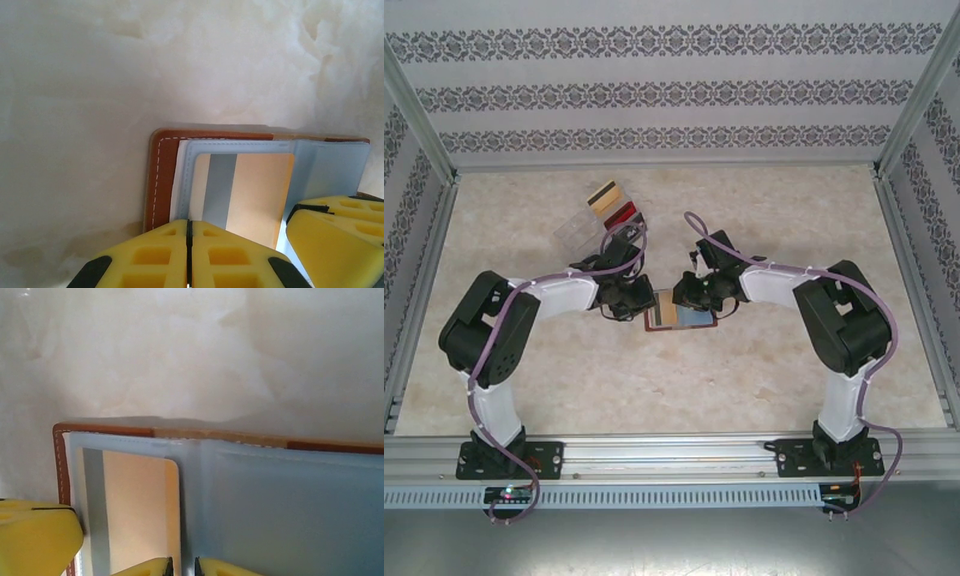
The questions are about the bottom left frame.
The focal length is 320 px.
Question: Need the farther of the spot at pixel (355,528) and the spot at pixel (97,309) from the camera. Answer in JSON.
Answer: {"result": "spot at pixel (97,309)"}

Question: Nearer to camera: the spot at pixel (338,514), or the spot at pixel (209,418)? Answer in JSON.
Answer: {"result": "spot at pixel (338,514)"}

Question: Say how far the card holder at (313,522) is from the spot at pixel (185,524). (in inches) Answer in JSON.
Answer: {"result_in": 1.5}

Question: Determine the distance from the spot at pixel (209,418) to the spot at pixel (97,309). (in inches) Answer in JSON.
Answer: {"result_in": 2.2}

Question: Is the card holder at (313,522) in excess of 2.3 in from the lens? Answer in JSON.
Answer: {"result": true}

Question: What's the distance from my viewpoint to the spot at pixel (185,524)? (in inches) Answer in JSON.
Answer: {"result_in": 3.8}

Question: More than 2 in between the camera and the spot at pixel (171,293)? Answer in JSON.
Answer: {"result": true}

